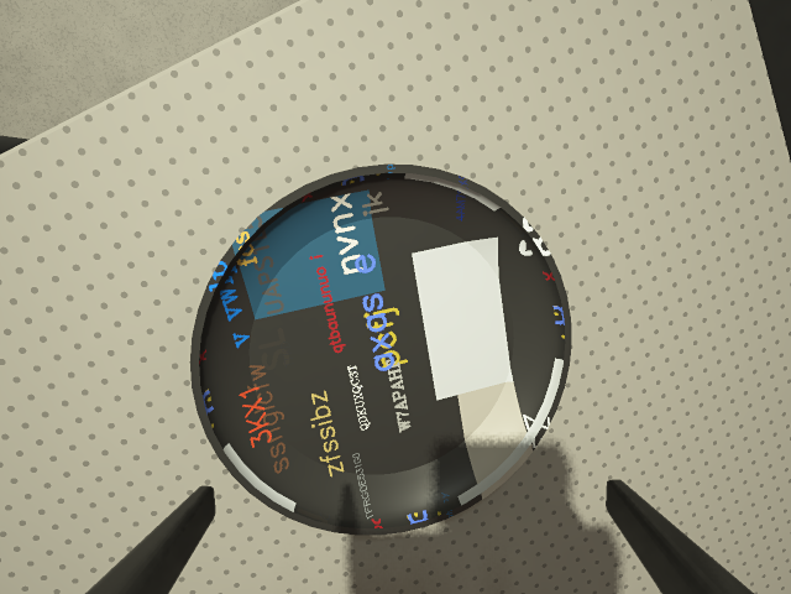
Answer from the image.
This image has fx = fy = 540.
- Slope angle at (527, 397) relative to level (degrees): 34
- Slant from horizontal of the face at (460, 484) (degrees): 39
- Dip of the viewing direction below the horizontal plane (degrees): 72
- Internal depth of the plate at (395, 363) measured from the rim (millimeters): 16
